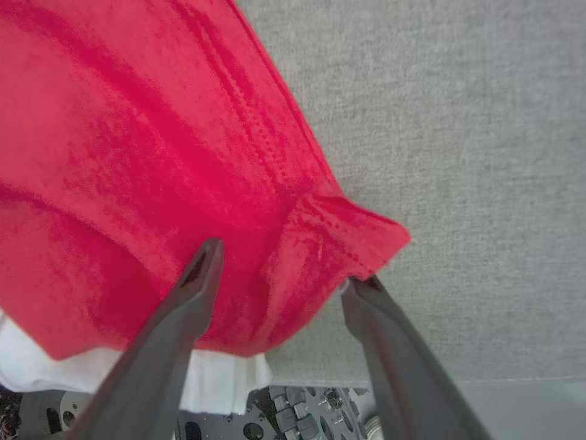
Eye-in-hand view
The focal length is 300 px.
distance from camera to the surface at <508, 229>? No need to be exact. 11cm
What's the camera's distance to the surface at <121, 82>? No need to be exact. 9cm
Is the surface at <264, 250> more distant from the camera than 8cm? yes
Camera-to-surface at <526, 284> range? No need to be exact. 12cm
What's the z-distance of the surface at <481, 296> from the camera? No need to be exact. 12cm
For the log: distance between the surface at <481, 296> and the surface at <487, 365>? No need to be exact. 3cm
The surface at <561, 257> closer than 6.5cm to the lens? no
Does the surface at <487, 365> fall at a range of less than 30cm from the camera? yes
